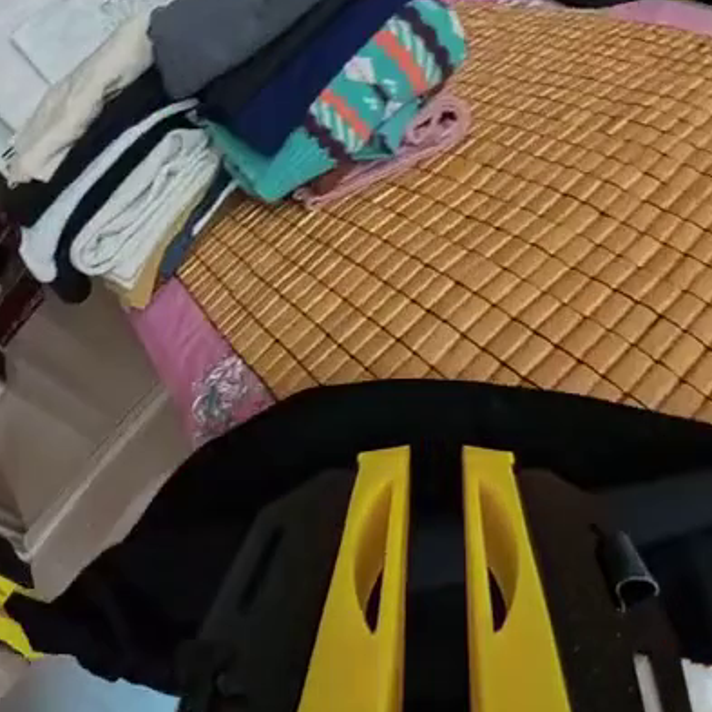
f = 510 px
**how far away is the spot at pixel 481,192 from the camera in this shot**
Roughly 60.2 cm.

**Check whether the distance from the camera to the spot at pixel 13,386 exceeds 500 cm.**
Nope.

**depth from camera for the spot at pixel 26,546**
Roughly 179.6 cm.

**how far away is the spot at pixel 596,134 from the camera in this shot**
Roughly 58.9 cm.

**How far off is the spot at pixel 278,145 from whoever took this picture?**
Roughly 62.9 cm.

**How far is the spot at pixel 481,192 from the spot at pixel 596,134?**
Roughly 18.0 cm.

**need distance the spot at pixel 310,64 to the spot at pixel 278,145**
Roughly 10.9 cm.

